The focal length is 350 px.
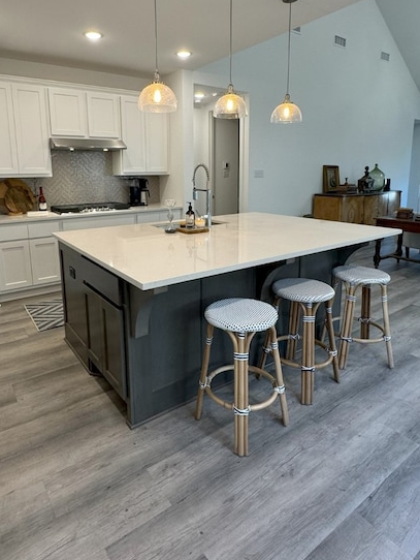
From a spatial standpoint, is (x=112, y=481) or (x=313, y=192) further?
(x=313, y=192)

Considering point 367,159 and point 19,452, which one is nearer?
point 19,452

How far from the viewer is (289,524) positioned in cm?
152

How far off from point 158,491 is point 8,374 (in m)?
1.40

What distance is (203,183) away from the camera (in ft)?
20.5

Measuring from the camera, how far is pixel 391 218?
5152 millimetres

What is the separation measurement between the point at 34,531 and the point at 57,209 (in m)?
3.26

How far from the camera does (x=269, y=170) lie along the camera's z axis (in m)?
5.28

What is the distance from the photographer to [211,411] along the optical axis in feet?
6.90

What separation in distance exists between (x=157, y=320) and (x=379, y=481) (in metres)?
1.22

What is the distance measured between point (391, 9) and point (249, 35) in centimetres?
493

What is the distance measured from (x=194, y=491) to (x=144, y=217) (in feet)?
10.6

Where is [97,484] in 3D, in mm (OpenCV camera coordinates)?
(-506, 874, 1643)

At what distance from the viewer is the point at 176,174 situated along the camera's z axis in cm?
445

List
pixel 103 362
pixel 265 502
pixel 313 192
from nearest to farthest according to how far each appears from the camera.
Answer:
pixel 265 502
pixel 103 362
pixel 313 192

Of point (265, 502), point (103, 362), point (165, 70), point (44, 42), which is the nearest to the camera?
point (265, 502)

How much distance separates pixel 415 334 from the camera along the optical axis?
3114 millimetres

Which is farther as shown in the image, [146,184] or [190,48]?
[146,184]

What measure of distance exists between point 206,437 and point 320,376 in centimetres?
97

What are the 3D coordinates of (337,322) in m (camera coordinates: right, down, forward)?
(1.08, 0.33, 3.18)

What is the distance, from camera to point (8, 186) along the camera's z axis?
3642 mm

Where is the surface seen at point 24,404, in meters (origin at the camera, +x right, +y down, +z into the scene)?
(-1.11, 0.71, 2.11)

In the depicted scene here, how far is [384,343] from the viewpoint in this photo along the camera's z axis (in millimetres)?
2939
